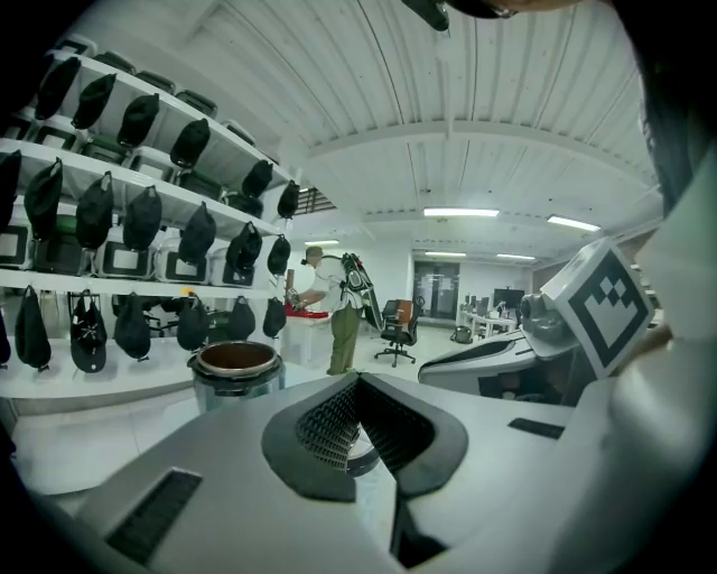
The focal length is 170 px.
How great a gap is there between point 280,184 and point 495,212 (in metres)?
2.916

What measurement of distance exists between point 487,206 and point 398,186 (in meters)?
1.785

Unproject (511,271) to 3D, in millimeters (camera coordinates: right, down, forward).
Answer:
(5069, -570, 4433)

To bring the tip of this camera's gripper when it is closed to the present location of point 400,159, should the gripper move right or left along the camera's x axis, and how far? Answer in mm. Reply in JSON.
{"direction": "right", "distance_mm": 580}

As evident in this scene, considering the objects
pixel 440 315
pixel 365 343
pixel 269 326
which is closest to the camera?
pixel 269 326

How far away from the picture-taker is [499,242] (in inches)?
156.12

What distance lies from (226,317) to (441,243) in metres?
5.318

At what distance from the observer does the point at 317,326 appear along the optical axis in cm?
167.1

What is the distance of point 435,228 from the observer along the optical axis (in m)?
3.888

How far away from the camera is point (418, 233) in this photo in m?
4.389

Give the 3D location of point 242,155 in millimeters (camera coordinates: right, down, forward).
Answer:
(-703, -822, 756)

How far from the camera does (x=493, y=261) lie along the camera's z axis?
15.273 feet

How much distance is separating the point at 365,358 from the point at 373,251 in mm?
2962

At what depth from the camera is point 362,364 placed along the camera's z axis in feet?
8.060

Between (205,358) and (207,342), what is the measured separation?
0.662m

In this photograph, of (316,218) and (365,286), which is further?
(316,218)

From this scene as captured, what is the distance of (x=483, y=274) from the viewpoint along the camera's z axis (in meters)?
4.763

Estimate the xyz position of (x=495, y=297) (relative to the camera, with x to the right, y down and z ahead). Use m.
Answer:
(4.347, 0.268, 4.459)

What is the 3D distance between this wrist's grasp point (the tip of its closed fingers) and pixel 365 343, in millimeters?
3597

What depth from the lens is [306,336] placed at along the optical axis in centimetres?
153.2

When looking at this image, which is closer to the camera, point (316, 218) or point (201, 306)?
point (201, 306)

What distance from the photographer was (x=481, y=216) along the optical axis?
295.5cm

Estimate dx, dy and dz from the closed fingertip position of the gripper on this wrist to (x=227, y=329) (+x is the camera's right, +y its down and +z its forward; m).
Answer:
(-0.706, 0.162, 0.663)

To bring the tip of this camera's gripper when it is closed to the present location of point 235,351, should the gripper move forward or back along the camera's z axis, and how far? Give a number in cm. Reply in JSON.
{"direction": "forward", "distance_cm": 35.6}

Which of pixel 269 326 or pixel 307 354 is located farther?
pixel 307 354

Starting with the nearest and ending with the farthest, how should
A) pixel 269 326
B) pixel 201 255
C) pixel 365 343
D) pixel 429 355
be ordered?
pixel 201 255 < pixel 269 326 < pixel 429 355 < pixel 365 343

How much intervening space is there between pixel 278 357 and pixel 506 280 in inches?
257.44
